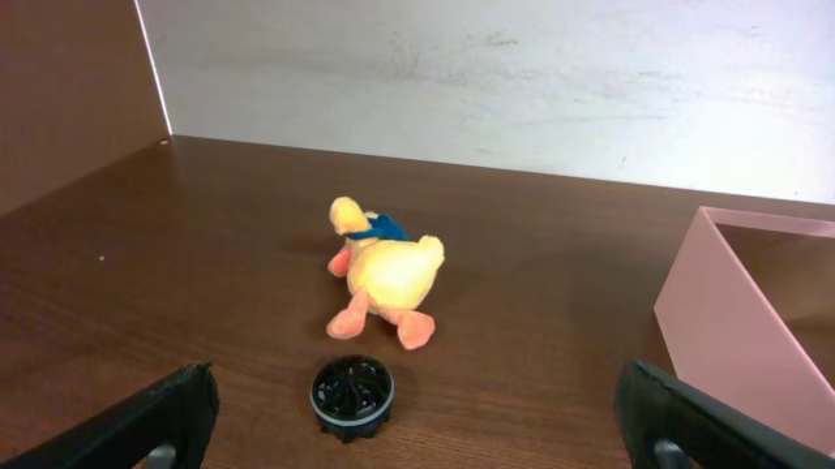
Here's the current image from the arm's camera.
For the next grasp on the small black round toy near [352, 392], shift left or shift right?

My answer: left.

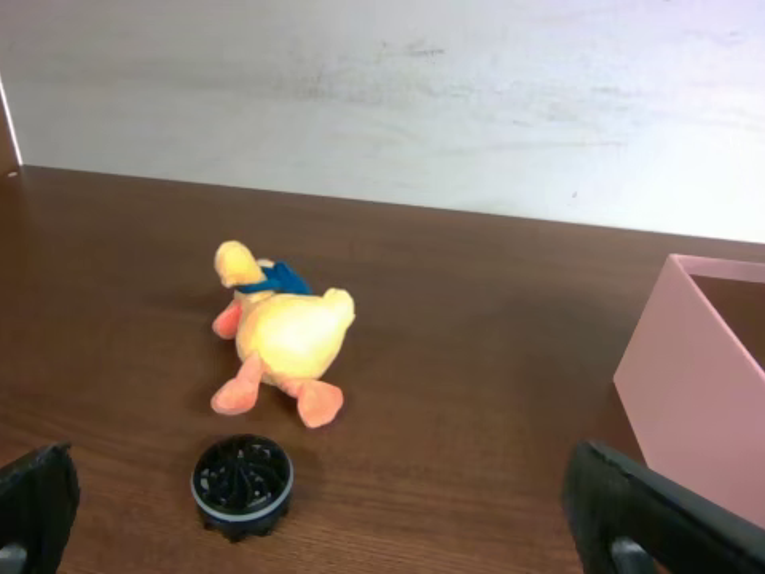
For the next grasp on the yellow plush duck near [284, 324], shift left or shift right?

My answer: left.

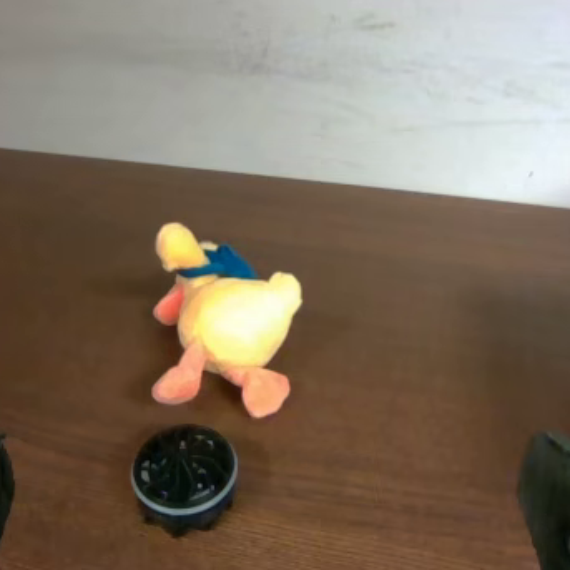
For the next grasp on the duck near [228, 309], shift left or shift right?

My answer: left.

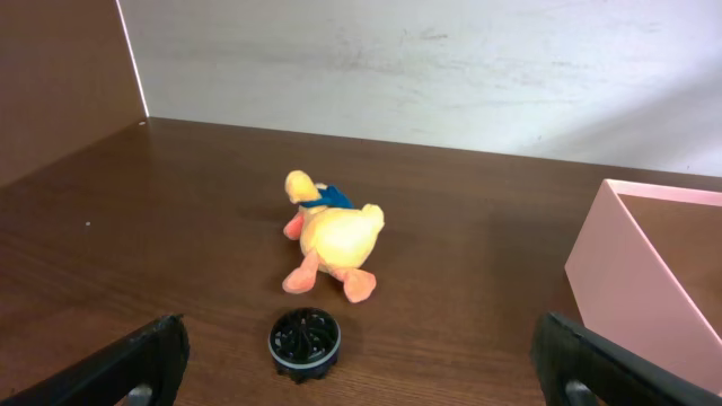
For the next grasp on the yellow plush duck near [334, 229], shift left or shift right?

My answer: left.

